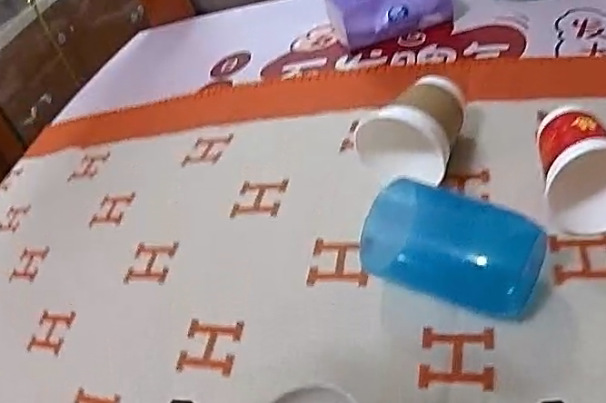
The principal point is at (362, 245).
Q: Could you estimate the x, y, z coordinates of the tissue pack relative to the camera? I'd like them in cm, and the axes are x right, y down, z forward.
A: (2.5, -29.8, 58.9)
